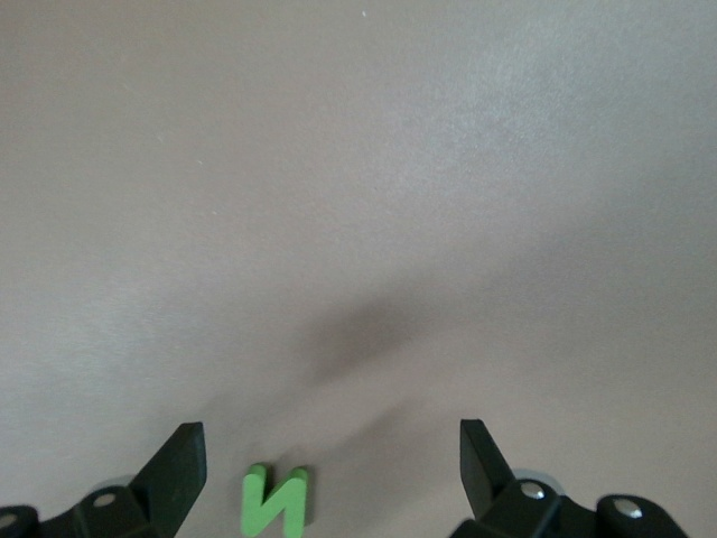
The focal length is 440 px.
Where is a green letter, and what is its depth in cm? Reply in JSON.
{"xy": [287, 498], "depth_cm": 20.4}
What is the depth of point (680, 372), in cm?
20.6
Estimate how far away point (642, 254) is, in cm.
20.1
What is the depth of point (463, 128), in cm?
19.7
